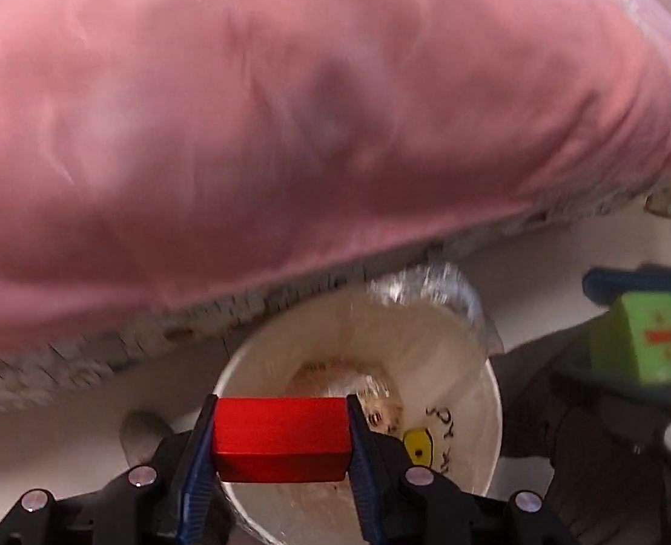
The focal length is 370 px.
### camera to the spot at (82, 253) distance pls
[millimeters]
127

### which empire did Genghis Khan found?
The Mongol Empire

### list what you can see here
A red block in gripper jaws, a whitish lined bin with some wrappers in it, pink fabric, and a green block with a red mark.

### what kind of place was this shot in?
Indoors, beside what looks like a bed

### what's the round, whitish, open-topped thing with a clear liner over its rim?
It looks like a bin or bucket lined with a clear plastic bag.

### how far away is the red block at (281, 440) from the camera in this shot
[millimeters]
93

